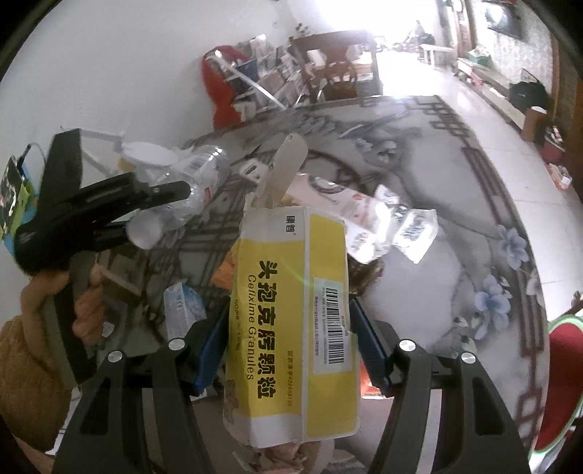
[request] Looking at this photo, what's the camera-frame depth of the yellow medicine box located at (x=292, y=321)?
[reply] Roughly 0.095 m from the viewpoint.
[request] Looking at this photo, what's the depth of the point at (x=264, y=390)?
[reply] Roughly 0.081 m from the viewpoint.
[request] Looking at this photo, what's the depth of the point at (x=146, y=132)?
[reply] Roughly 0.598 m from the viewpoint.
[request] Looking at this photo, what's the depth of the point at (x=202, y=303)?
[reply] Roughly 0.283 m from the viewpoint.
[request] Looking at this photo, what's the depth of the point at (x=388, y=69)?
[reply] Roughly 2.099 m from the viewpoint.
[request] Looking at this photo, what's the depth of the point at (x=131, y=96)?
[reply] Roughly 0.493 m from the viewpoint.
